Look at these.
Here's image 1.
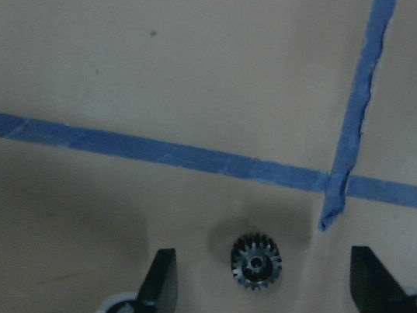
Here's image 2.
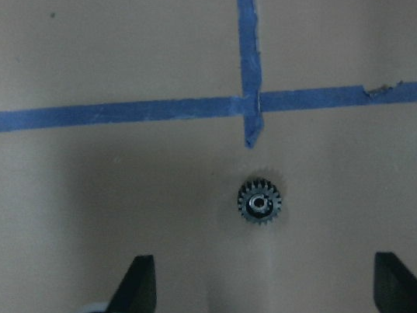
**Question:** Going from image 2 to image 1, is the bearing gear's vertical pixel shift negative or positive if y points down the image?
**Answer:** positive

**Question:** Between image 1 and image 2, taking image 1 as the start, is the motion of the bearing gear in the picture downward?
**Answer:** no

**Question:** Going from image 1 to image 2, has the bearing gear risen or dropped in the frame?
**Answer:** risen

